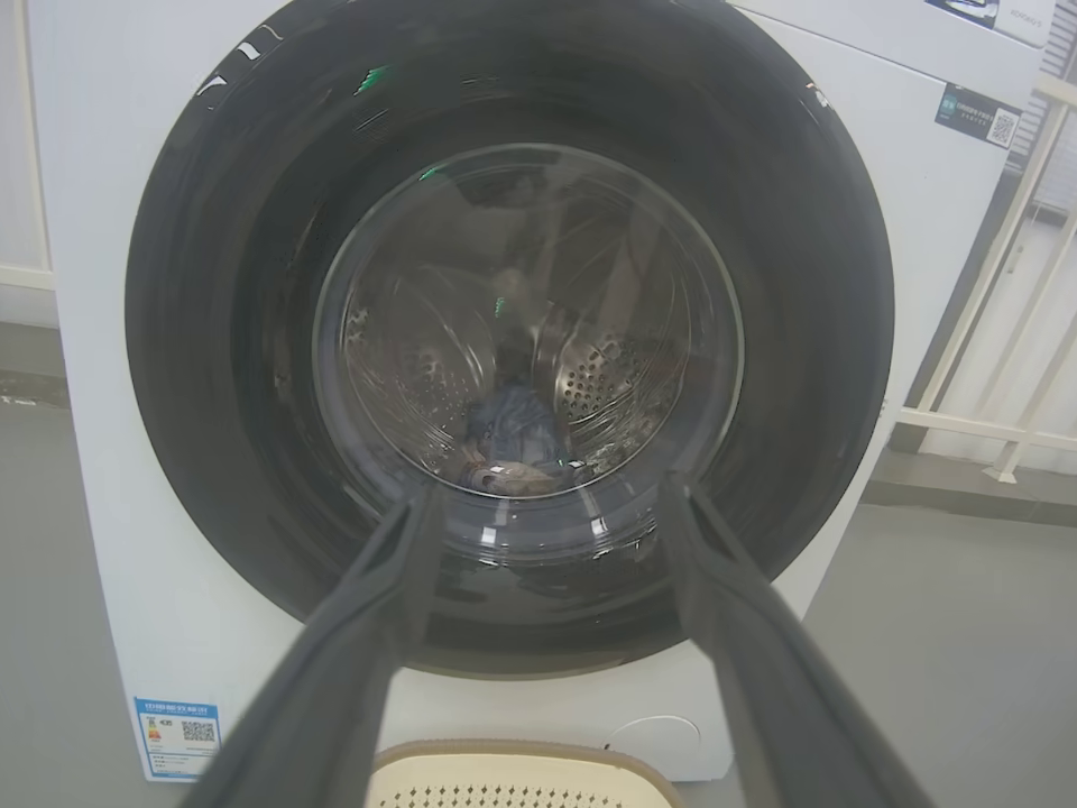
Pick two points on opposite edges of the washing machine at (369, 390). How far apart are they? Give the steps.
True size ~ 59.0 cm
Edges: (71, 390), (905, 390)
Size in pixels = 905 - 71 = 834 px
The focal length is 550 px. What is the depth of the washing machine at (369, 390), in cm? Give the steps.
Distance from the camera = focal length * true size / size in pixels = 550 * 59.0 / 834 = 38.9 cm
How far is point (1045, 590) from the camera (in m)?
1.19
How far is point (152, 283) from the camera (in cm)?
29.0
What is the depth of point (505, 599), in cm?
41.7
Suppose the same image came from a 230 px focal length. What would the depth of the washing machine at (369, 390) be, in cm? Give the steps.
Distance from the camera = focal length * true size / size in pixels = 230 * 59.0 / 834 = 16.3 cm
